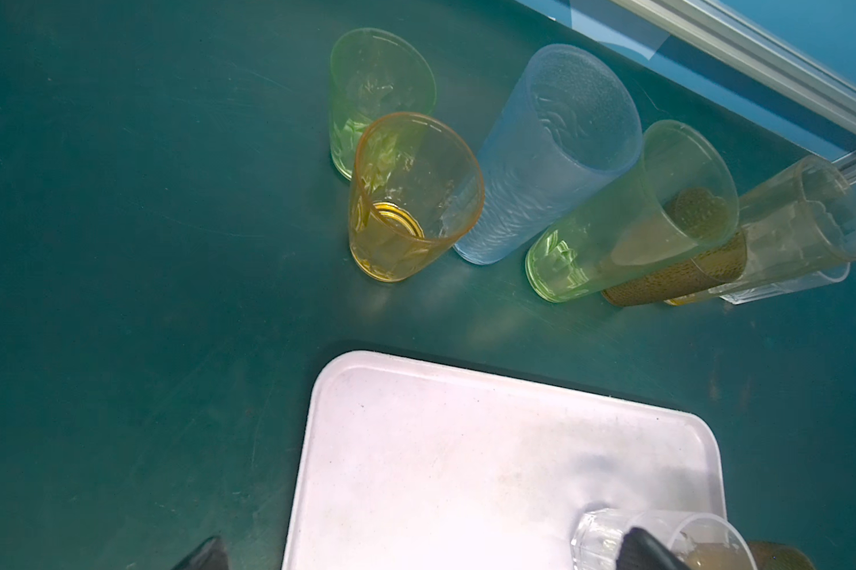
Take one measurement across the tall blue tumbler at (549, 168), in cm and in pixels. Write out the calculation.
Actual size ≈ 7.3 cm
Endpoints: (489, 135), (594, 193)
Size in pixels = √((594 − 489)² + (193 − 135)²) = 120 px
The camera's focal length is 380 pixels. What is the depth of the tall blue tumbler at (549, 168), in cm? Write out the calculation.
Distance = focal length × actual size / size in pixels = 380 × 7.3 / 120 = 23.1 cm
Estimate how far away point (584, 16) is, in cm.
45.5
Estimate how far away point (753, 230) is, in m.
0.31
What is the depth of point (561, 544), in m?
0.30
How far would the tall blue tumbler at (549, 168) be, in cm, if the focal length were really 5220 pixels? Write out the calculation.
Distance = focal length × actual size / size in pixels = 5220 × 7.3 / 120 = 317.6 cm
